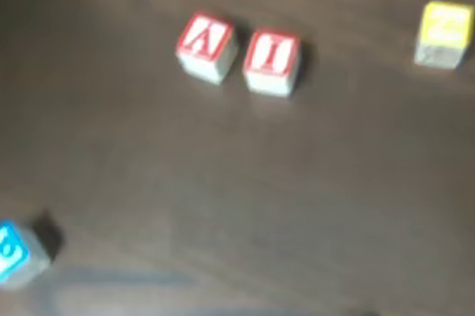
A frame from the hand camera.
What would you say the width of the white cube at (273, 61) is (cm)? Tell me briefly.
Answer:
The white cube at (273, 61) has a width of 3.5 centimetres.
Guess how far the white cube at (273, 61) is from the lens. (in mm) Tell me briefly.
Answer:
The estimated depth of the white cube at (273, 61) from the camera is 369 millimetres.
